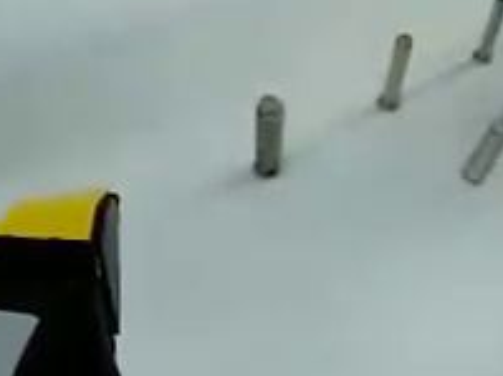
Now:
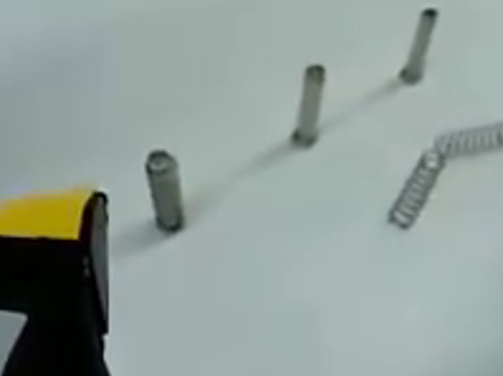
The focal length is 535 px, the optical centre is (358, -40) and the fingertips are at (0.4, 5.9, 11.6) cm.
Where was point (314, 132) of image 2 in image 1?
[397, 99]
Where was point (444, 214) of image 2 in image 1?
out of view
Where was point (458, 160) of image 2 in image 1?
out of view
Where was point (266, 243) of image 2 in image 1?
[352, 191]
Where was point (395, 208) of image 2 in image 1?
[467, 168]
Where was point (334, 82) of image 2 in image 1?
[417, 54]
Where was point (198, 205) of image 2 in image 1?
[291, 156]
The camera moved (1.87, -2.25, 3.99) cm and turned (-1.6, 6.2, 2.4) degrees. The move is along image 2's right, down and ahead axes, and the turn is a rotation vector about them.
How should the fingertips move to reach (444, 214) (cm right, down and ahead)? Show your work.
In image 1: out of view, so can't triangulate
Depth by eye ≈ 27.9 cm
Right of the camera ≈ 5.0 cm
Down from the camera ≈ 14.5 cm
From the fingertips = (right, down, depth) - fingertips = (5.0, 14.5, 27.9) - (0.4, 5.9, 11.6) = (4.6, 8.6, 16.3) cm
Between the fingers? no
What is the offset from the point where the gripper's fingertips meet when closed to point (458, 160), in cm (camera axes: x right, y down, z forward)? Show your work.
In image 1: out of view, so can't triangulate
Depth by eye ≈ 31.6 cm
Right of the camera ≈ 6.3 cm
Down from the camera ≈ 12.6 cm
From the fingertips = (right, down, depth) - fingertips = (6.3, 12.6, 31.6) - (0.4, 5.9, 11.6) = (5.9, 6.7, 20.0) cm
Between the fingers? no
